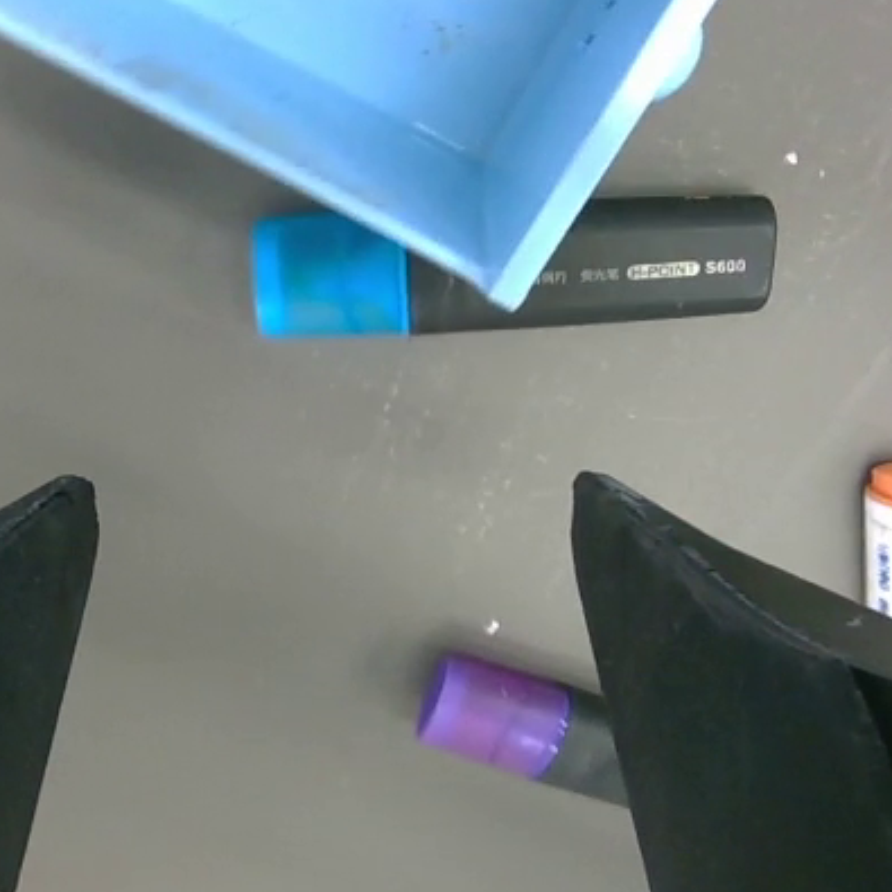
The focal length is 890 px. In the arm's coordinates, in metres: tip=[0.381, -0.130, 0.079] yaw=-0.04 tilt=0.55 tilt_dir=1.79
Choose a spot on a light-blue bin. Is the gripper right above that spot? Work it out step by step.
Light-blue bin: at (430, 32)
Spot straight below the gripper: (373, 380)
Gap right in the image ≈ 0.012 m
Gap up in the image ≈ 0.076 m
Image right, in the arm's axes = (cos(yaw), sin(yaw)) = (cos(-0.04), sin(-0.04)) = (0.999, -0.040)
Image up, in the arm's axes = (-sin(yaw), cos(yaw)) = (0.040, 0.999)
Move = gap right · image right + gap up · image up = 0.012 · (0.999, -0.040) + 0.076 · (0.040, 0.999) = (0.015, 0.075) m
Target = tip + move = (0.381, -0.130) + (0.015, 0.075) = (0.396, -0.055) m
Length of the move = √(0.015² + 0.075²) = 0.076 m
Lined up (within 0.02 m)? 0.076 ≥ 0.02, so no
